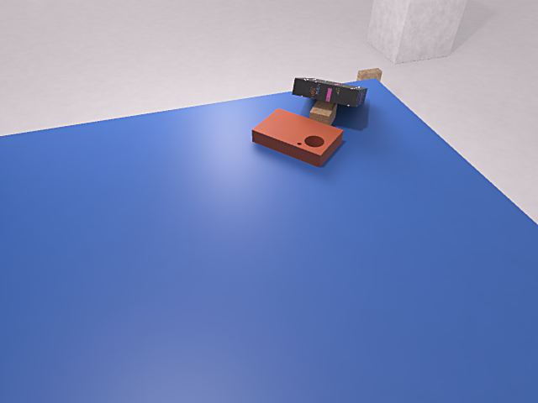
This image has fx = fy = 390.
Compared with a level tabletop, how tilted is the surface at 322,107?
Roughly 0°
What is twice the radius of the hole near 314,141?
Roughly 4.6 cm
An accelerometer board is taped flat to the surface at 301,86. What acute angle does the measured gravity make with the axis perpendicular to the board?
Roughly 65°
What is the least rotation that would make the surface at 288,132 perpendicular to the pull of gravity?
Roughly 0°
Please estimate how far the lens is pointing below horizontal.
Roughly 44°
